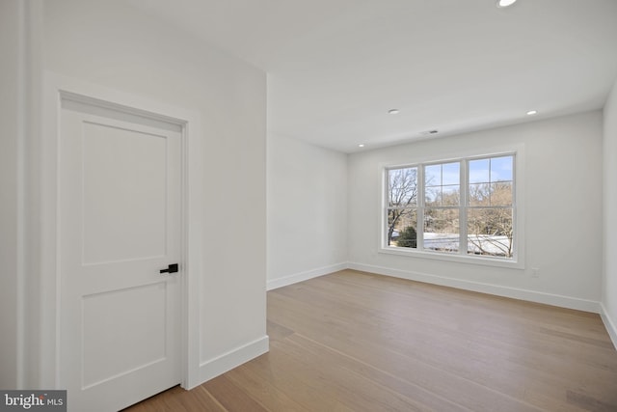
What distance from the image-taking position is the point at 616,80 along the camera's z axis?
2.68m

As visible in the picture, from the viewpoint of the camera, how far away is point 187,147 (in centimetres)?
201

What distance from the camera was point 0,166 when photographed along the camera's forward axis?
617 millimetres

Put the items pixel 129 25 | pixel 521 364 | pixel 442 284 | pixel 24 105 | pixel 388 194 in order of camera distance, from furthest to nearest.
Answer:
pixel 388 194
pixel 442 284
pixel 521 364
pixel 129 25
pixel 24 105

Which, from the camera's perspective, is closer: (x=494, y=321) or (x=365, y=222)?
(x=494, y=321)

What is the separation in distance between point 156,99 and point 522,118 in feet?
14.8

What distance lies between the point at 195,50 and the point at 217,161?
0.84 metres

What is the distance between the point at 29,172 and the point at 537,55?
10.7 ft

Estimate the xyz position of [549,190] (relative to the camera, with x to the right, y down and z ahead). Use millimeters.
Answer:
(3416, -218, 3834)

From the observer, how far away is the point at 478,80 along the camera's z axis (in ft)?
8.90

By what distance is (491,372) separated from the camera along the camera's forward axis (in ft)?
7.32

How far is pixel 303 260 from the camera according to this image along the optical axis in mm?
5156

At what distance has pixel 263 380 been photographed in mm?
2125

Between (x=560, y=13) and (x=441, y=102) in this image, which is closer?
(x=560, y=13)

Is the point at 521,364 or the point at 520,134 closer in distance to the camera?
the point at 521,364

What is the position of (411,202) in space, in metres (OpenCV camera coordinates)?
(2.05, -0.08, 5.42)

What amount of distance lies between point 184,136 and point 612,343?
4435 mm

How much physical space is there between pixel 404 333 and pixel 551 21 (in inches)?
116

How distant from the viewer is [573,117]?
3662 mm

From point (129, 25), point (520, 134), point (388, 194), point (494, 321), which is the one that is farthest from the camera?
point (388, 194)

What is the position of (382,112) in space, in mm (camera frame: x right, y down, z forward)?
(985, -1249, 3621)

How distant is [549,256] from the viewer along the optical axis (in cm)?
382

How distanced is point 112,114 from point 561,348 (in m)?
4.30
